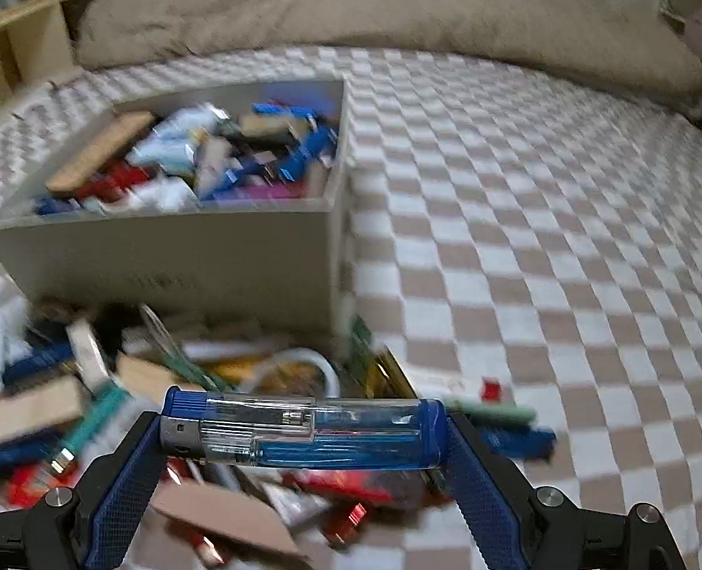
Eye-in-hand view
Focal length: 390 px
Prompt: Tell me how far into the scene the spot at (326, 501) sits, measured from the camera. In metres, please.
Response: 0.183

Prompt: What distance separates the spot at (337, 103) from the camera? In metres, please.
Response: 0.400

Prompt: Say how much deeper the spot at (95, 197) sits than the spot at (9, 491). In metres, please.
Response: 0.108

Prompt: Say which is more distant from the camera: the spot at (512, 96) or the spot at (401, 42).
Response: spot at (401, 42)

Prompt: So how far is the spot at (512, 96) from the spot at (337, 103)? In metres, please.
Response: 0.481

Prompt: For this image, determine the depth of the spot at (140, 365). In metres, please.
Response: 0.240

